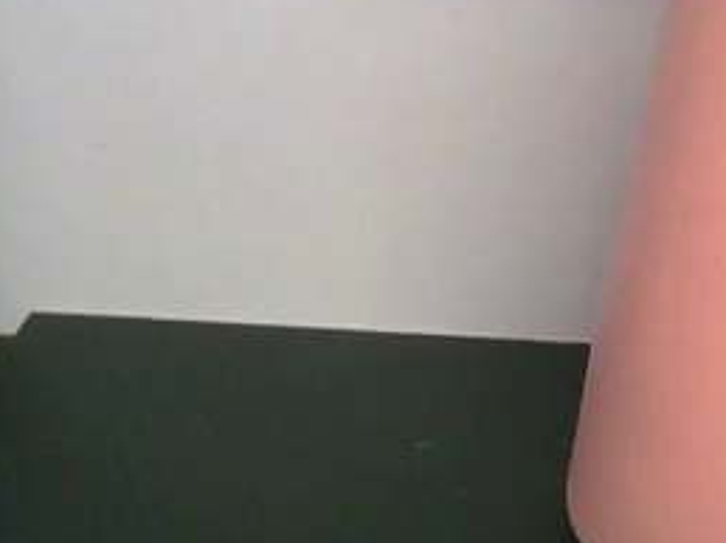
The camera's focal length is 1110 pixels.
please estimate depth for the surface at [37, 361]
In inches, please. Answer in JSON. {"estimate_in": 22.9}
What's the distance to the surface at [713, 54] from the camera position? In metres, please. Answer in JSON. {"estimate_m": 0.325}
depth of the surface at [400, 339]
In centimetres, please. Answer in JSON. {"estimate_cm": 59.4}
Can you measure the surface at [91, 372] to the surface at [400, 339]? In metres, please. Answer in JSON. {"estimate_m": 0.158}
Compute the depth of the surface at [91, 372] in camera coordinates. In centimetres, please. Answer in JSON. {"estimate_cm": 57.2}
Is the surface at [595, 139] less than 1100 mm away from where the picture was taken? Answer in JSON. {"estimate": true}
